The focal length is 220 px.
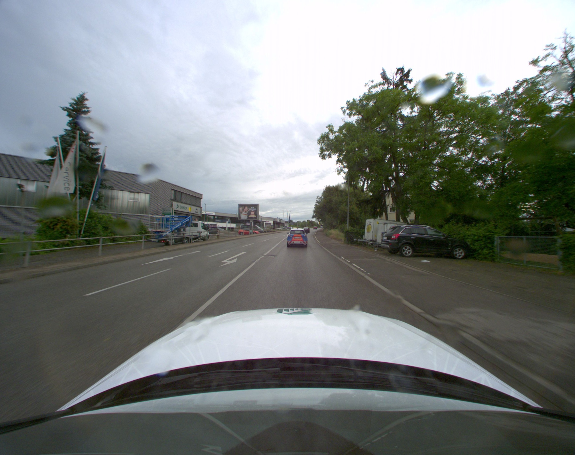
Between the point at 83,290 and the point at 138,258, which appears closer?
the point at 83,290

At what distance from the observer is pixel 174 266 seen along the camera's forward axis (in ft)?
27.1

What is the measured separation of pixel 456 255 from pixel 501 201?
4366mm

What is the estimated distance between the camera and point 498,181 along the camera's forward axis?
18413mm

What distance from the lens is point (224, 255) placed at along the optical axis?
11370 mm

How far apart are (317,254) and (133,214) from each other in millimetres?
21486

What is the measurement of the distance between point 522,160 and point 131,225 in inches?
1286

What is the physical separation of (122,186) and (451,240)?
2889 cm

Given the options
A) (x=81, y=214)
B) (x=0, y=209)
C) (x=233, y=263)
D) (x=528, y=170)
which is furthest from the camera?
(x=0, y=209)

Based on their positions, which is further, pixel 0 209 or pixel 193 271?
pixel 0 209

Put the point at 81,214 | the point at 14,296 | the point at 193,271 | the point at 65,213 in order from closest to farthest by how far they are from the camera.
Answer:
1. the point at 14,296
2. the point at 193,271
3. the point at 65,213
4. the point at 81,214

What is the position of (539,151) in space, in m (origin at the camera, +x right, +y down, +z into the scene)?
(11.26, -3.34, 9.78)

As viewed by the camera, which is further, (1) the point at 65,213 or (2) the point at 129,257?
(1) the point at 65,213

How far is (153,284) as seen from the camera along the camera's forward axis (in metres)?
5.81

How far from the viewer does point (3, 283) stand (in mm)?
5773

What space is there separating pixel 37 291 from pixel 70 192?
1337 centimetres

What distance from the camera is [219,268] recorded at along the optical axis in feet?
26.3

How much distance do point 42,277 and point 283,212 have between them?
227 ft

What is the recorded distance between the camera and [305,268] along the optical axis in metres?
8.09

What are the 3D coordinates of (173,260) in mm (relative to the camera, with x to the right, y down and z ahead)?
(-5385, 1524, 9824)

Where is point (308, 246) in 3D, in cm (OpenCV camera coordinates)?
(146, 164, 1806)

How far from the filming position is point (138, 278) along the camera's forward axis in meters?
6.33

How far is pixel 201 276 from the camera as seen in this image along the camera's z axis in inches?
264
